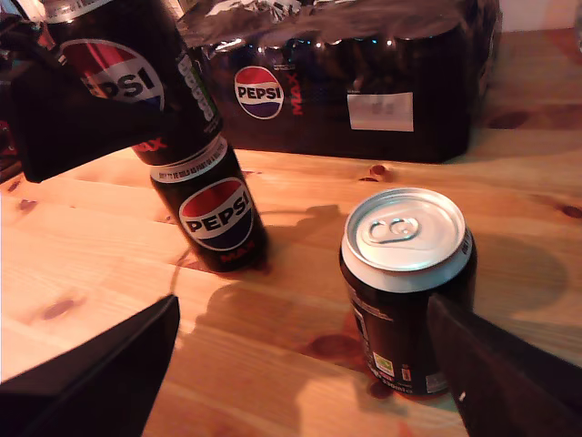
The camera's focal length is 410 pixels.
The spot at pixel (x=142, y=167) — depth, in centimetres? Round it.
Approximately 52 cm
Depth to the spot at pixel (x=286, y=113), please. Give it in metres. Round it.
Approximately 0.43 m
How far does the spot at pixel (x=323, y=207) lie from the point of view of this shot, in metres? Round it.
Approximately 0.39 m
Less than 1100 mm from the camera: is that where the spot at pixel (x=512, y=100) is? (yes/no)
Yes
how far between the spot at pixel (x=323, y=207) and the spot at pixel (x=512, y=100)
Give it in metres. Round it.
Approximately 0.24 m
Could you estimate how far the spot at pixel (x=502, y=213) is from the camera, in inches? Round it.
Approximately 13 in
